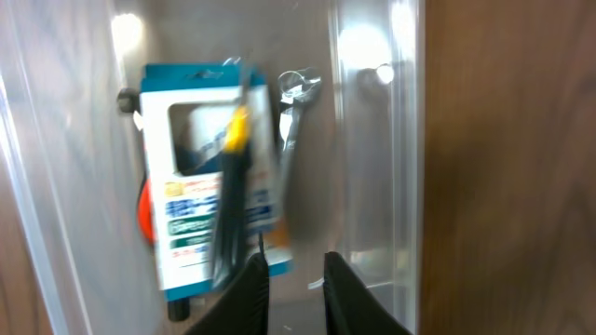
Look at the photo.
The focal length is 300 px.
| farther object (the spot at (552, 285) | the spot at (81, 261)) | The spot at (552, 285). |
| camera-to-spot at (137, 282) distance | 24.8 cm. |
| estimated 3D distance, the spot at (552, 285) to the spot at (81, 261) | 44.2 cm. |
| camera depth of the spot at (392, 223) | 26.9 cm. |
